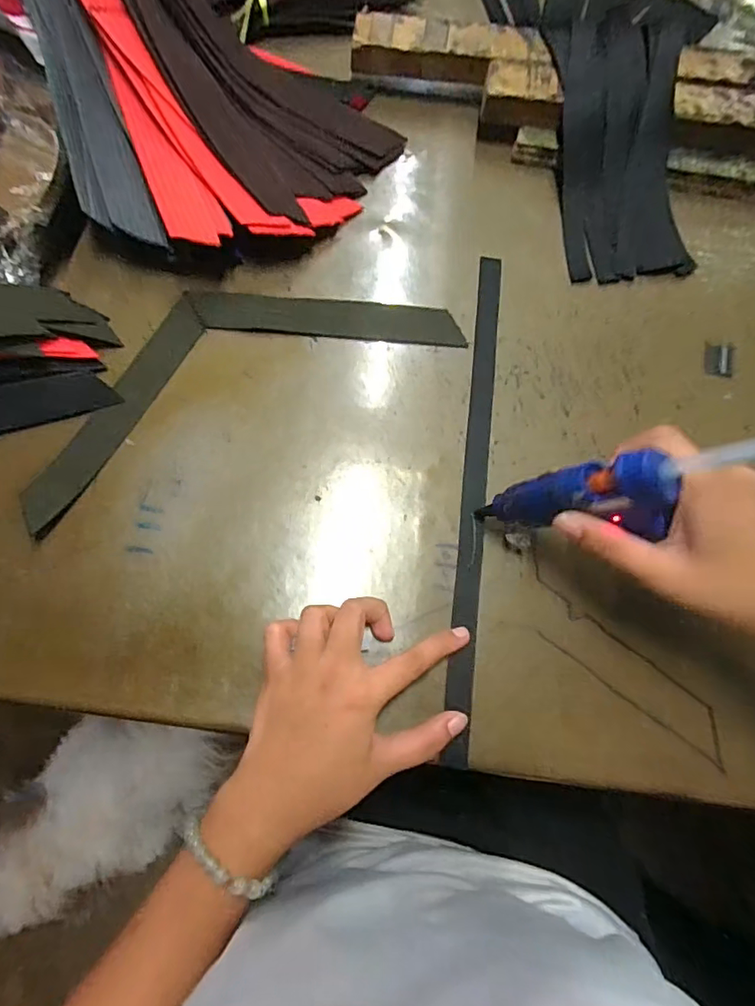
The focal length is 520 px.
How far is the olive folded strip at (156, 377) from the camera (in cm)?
38.1
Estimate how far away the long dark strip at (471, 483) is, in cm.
36.3
